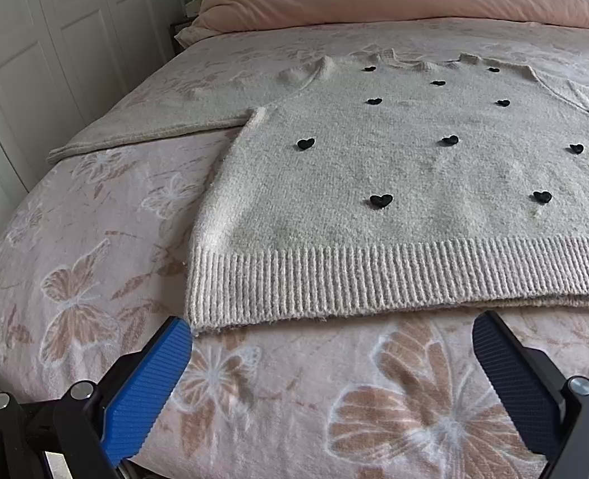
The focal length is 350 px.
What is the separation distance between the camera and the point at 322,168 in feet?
1.143

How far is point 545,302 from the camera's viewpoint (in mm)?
197

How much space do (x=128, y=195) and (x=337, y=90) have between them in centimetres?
33.3

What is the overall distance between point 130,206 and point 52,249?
11.3cm

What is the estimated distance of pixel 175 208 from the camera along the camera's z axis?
1.119 feet

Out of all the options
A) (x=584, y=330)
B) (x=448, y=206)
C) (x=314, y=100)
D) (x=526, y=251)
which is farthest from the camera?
(x=314, y=100)

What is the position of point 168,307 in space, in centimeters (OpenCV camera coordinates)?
(-10.0, 5.4, 25.7)

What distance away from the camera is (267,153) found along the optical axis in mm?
385

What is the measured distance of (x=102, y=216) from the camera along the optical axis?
355 millimetres

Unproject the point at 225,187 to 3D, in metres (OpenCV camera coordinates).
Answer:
(-0.069, -0.051, 0.337)

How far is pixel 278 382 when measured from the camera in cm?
20.9

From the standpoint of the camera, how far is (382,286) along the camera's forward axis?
236 mm

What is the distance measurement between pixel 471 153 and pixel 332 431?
1.002 feet

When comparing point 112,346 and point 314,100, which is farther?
point 314,100

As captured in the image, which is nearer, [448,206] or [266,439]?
[266,439]

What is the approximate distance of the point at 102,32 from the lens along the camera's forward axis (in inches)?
45.29

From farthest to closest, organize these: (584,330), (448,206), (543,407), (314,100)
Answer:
(314,100) → (448,206) → (584,330) → (543,407)

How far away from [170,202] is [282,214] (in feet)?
0.429

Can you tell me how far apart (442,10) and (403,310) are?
1001 millimetres

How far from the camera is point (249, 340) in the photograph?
232mm

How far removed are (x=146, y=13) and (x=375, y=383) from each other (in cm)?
194.8

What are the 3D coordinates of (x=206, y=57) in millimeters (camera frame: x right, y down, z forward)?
(-231, -446, 758)

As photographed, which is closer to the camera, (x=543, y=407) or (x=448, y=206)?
(x=543, y=407)
